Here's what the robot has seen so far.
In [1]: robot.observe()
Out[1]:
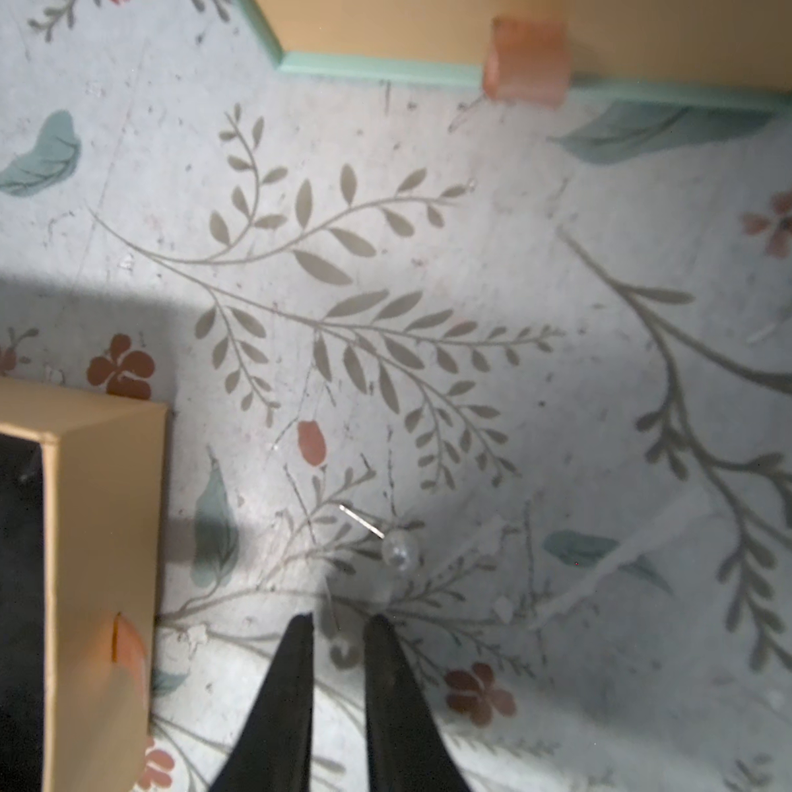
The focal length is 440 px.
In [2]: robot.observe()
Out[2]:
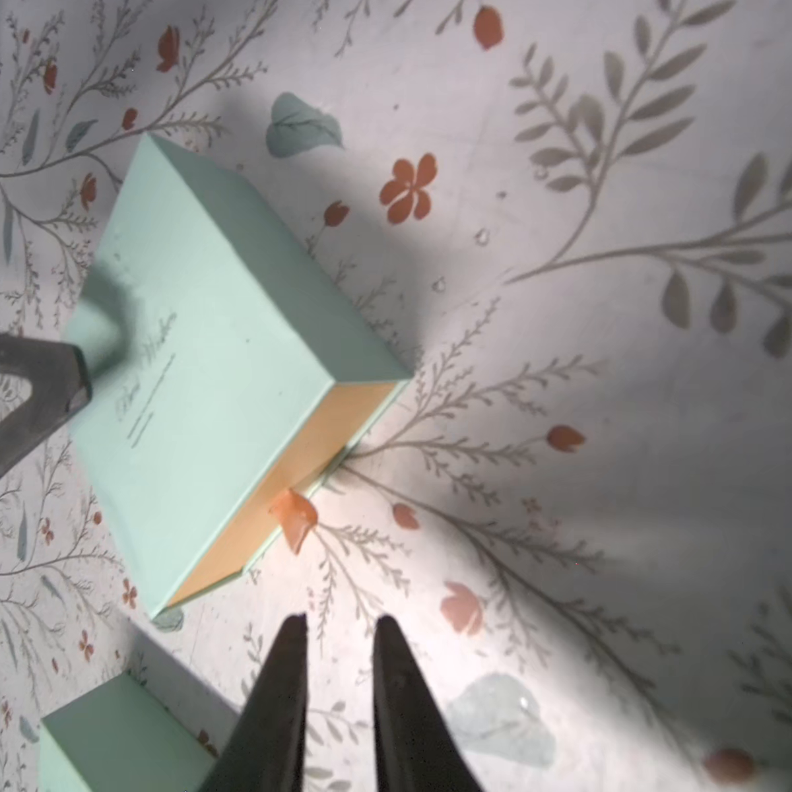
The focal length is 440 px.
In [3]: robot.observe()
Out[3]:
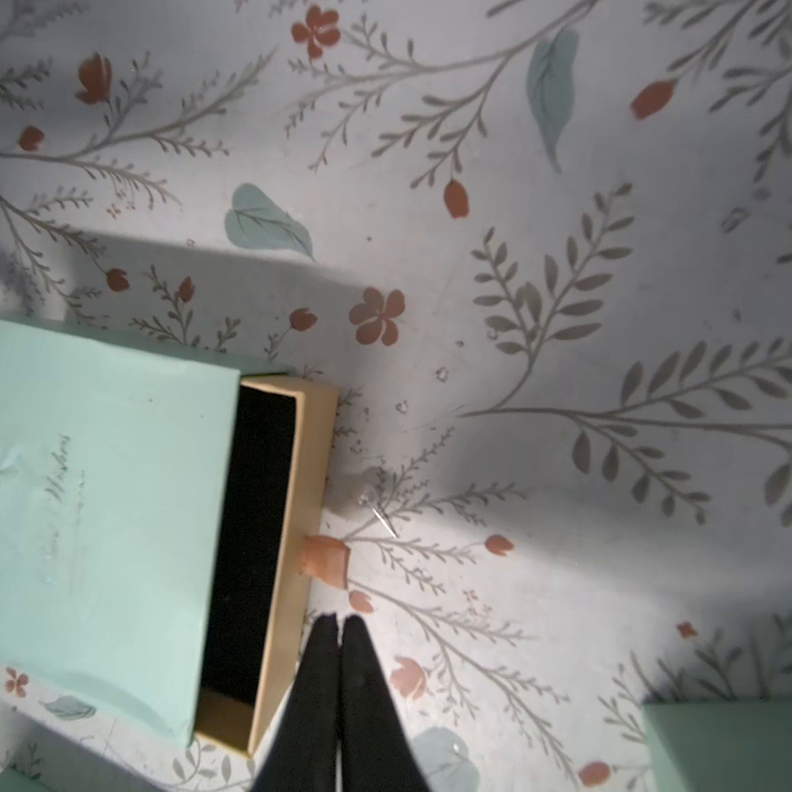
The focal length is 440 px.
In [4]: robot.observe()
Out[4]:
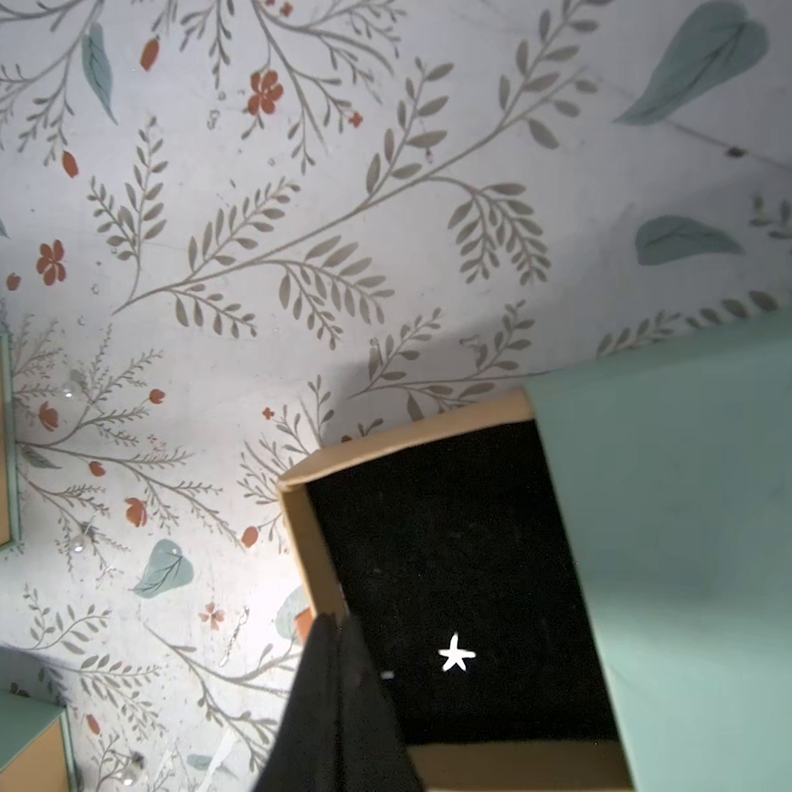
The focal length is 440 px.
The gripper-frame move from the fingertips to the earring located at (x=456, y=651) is 3 centimeters right, 3 centimeters down and 2 centimeters forward.
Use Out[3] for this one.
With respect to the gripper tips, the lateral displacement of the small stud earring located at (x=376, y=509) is 1 centimeter right.
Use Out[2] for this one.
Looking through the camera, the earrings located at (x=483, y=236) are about 11 centimeters away.
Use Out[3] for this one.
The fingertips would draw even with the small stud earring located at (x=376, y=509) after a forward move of 4 centimeters.
